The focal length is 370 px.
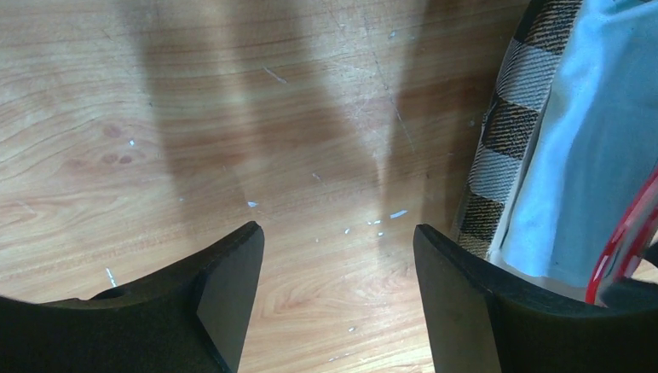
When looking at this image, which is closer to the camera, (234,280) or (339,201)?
(234,280)

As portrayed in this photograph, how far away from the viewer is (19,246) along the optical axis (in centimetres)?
14.4

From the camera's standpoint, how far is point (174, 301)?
73 millimetres

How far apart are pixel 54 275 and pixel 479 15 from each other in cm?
20.2

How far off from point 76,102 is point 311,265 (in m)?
0.117

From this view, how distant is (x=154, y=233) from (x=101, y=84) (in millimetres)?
62

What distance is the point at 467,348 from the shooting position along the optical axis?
87 mm

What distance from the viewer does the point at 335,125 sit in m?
0.150

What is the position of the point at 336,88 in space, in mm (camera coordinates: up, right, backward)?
(38, 3, -143)

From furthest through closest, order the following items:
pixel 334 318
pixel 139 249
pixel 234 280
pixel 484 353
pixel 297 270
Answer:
pixel 334 318
pixel 297 270
pixel 139 249
pixel 234 280
pixel 484 353

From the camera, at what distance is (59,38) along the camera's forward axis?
4.55 inches

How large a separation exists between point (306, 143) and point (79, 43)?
8.3 centimetres

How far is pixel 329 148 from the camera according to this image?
0.507 feet

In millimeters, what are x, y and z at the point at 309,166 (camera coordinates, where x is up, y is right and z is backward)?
(9, -8, -157)

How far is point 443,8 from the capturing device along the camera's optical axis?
0.138 meters

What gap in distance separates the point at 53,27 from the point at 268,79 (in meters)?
0.067

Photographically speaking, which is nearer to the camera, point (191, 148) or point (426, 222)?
point (191, 148)

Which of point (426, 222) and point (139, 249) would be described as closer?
point (139, 249)

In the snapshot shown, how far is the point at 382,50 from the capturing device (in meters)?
0.140

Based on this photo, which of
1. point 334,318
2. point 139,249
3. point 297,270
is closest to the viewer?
point 139,249

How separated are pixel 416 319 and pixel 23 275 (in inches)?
7.70

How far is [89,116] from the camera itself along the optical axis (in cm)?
12.8

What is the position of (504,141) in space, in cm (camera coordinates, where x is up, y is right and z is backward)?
(1.5, 5.6, -11.6)
